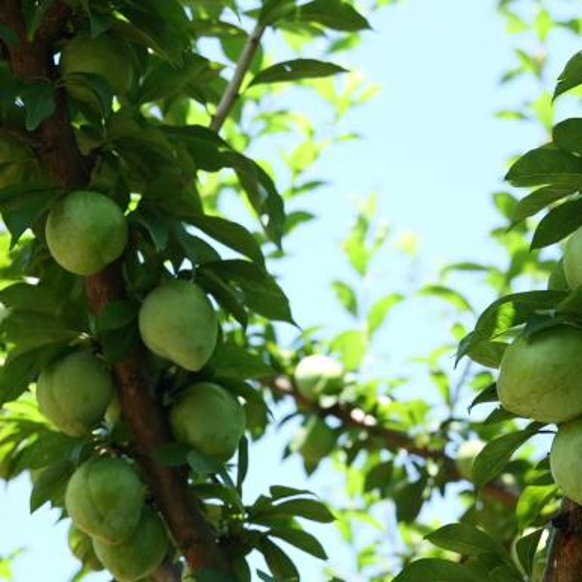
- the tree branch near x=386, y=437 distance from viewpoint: 1670 millimeters
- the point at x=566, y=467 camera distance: 953 millimeters
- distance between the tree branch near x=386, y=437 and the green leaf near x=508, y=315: 691 millimeters
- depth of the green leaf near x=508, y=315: 994 millimeters
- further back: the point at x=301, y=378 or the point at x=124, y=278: the point at x=301, y=378
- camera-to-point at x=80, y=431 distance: 1178 millimeters
